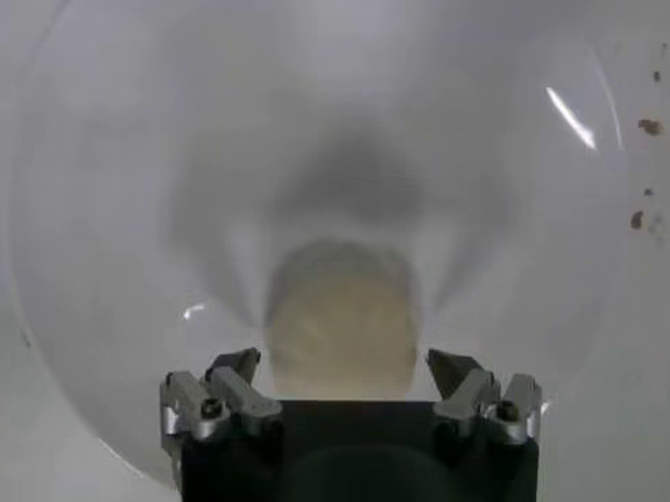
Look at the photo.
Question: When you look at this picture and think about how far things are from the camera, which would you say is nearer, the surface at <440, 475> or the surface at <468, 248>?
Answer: the surface at <440, 475>

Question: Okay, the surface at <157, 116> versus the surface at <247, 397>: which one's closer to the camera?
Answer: the surface at <247, 397>

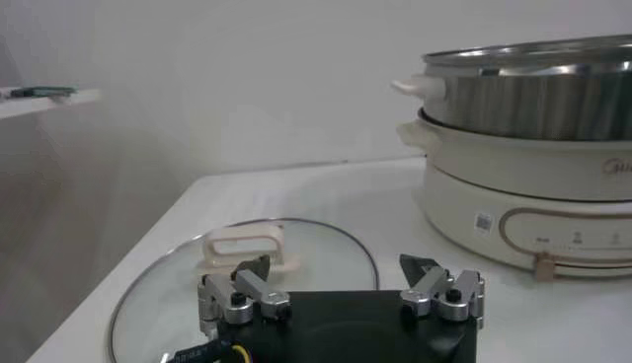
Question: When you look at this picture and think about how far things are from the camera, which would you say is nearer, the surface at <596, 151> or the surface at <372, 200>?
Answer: the surface at <596, 151>

